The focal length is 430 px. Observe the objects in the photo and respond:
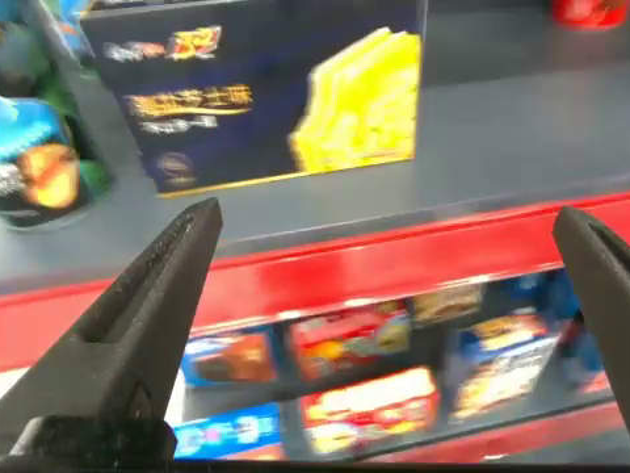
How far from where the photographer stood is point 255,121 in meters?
0.213

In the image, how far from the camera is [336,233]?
0.682 ft

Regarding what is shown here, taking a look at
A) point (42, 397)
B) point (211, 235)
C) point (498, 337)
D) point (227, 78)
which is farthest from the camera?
point (498, 337)

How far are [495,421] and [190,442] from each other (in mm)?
317

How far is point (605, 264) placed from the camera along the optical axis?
0.093 m

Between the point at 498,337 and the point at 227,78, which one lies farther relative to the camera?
the point at 498,337

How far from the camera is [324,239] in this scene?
20.7 cm

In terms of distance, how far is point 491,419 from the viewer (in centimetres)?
45.2

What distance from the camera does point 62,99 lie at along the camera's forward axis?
8.48 inches

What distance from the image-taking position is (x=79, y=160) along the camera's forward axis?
0.730 ft

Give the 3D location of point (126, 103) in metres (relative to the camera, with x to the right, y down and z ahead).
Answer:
(-0.084, -0.060, 0.200)

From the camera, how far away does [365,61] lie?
20.4 centimetres

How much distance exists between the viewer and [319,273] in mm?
211

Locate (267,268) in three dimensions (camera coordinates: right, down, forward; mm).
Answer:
(-22, 15, 207)

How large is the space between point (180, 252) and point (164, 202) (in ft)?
0.456

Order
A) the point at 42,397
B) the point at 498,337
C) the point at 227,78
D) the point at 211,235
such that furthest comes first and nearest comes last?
the point at 498,337 → the point at 227,78 → the point at 211,235 → the point at 42,397

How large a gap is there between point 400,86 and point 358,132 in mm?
31

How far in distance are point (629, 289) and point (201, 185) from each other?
0.641 ft

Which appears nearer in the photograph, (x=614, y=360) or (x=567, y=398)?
(x=614, y=360)

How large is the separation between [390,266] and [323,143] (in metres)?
0.073

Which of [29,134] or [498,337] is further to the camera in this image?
[498,337]

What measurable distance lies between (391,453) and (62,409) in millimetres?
459

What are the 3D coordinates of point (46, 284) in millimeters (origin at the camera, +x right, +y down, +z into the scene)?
(-121, 22, 203)
